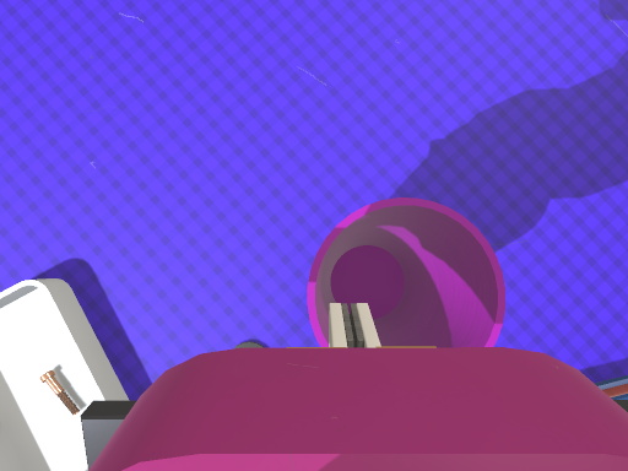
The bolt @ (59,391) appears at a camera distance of 0.25 metres.
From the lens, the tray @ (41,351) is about 0.26 metres away.
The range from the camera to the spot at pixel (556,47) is 0.28 metres.
